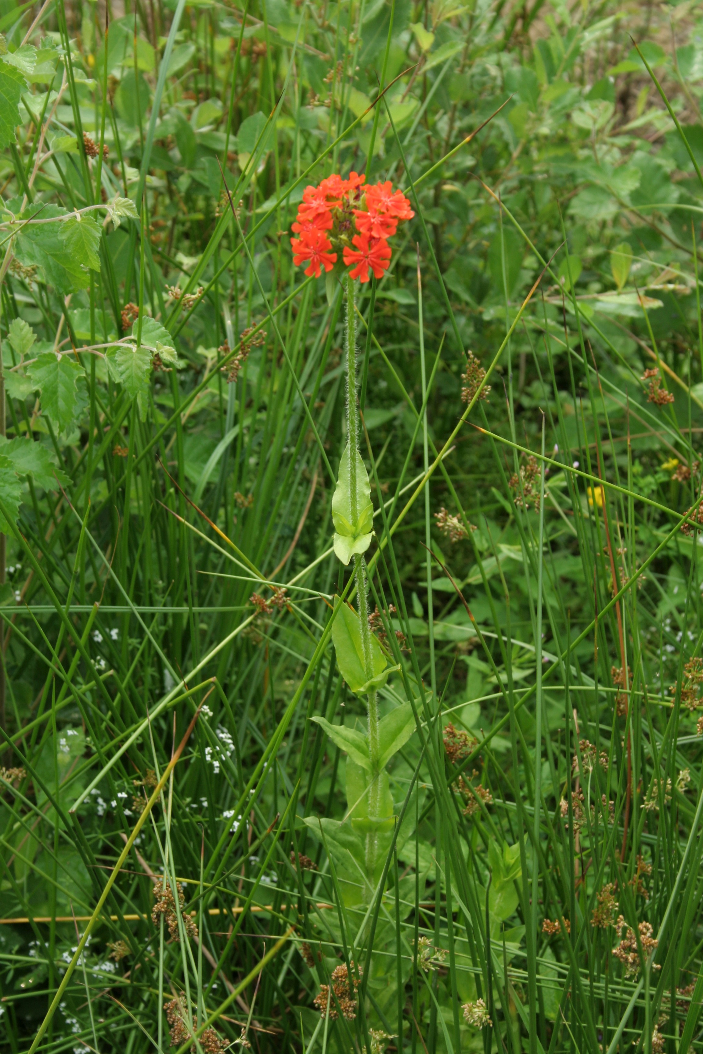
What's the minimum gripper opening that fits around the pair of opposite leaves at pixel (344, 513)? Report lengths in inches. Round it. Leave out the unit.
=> 1
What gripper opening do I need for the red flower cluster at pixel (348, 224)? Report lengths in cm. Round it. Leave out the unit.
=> 8
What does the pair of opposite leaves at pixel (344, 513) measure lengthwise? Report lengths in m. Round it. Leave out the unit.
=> 0.08
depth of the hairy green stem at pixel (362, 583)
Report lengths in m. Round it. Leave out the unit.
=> 0.79
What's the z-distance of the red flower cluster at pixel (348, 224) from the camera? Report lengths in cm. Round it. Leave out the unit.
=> 77
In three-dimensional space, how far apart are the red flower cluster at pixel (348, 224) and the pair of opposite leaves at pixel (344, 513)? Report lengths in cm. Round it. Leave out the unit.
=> 19
